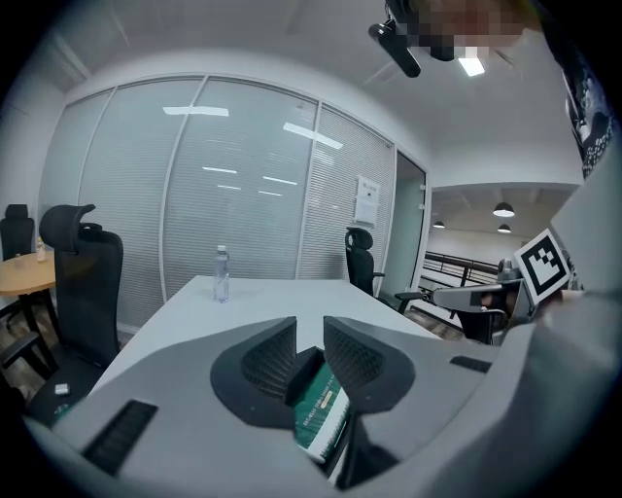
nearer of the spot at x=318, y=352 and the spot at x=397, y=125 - The spot at x=318, y=352.
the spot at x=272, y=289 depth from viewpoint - 0.756 m.
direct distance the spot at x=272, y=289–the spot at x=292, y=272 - 0.486 m.
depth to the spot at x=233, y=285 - 0.720 m.
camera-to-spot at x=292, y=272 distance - 1.240 m.
